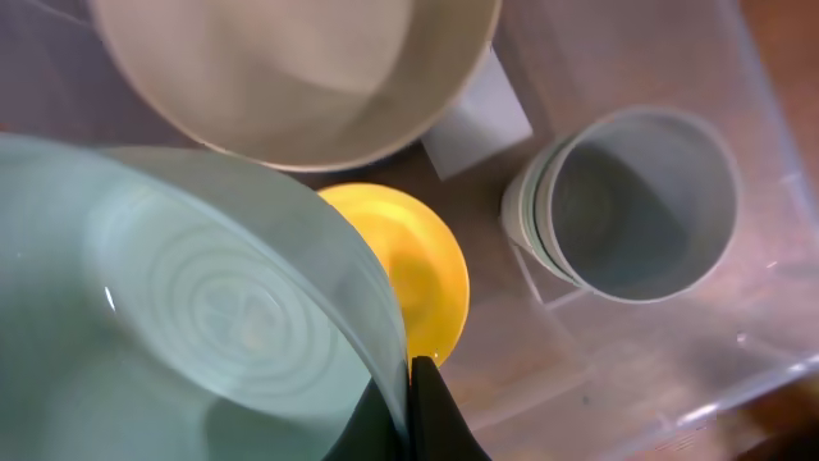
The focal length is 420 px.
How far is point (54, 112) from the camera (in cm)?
28.1
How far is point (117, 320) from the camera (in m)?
0.126
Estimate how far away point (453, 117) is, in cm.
28.5
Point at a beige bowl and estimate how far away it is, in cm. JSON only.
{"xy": [283, 64], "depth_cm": 26.0}
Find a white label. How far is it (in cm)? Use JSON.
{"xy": [480, 122], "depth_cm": 28.6}
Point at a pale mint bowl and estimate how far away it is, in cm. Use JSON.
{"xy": [192, 319], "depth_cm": 12.6}
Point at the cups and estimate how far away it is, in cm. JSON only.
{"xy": [635, 204], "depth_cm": 22.2}
